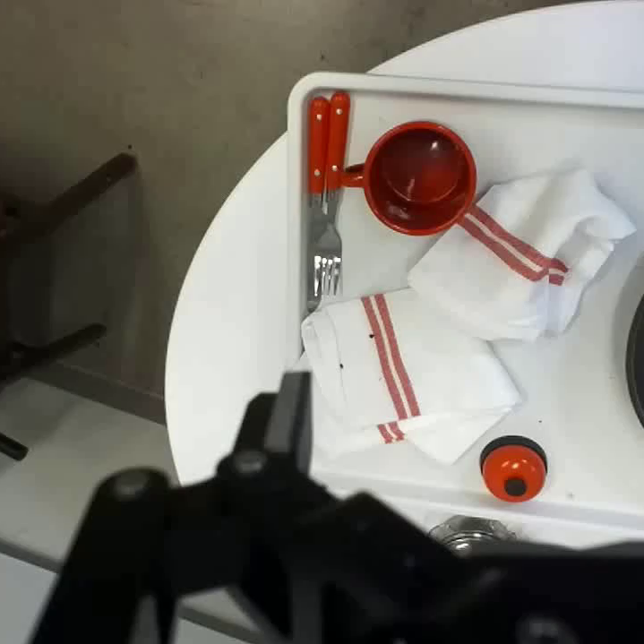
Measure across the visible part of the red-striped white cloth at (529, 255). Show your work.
Physical span ≈ 16.6 cm
Edge pixels: (460, 325), (597, 188)
Span in pixels = √((597 − 460)² + (325 − 188)²) = 194 px
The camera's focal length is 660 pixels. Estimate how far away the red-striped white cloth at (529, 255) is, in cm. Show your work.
Distance = focal length × physical span / span in pixels = 660 × 16.6 / 194 = 56.5 cm
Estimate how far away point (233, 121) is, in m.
1.413
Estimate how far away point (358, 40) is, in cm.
129.2
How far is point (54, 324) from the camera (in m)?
1.708
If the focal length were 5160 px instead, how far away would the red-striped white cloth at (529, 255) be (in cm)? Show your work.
Distance = focal length × physical span / span in pixels = 5160 × 16.6 / 194 = 441.5 cm
